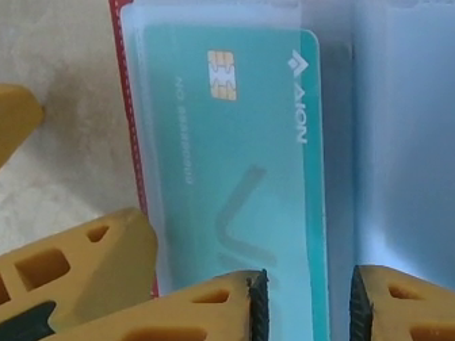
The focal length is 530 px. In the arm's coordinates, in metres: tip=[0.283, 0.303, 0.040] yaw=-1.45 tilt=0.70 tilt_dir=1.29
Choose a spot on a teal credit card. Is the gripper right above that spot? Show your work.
Teal credit card: pixel (244, 211)
Going straight down, the gripper lands at: (377, 244)
Gap right in the picture ≈ -0.032 m
Gap up in the picture ≈ 0.002 m
Picture right, in the arm's axes = (cos(yaw), sin(yaw)) = (cos(-1.45), sin(-1.45)) = (0.121, -0.993)
Picture up, in the arm's axes = (-sin(yaw), cos(yaw)) = (0.993, 0.121)
Move = gap right × picture right + gap up × picture up = -0.032 × (0.121, -0.993) + 0.002 × (0.993, 0.121) = (-0.002, 0.032) m
Target = tip + move = (0.283, 0.303) + (-0.002, 0.032) = (0.281, 0.335) m
Distance to move = √((-0.002)² + 0.032²) = 0.032 m
Lined up (within 0.02 m)? 0.032 ≥ 0.02, so no
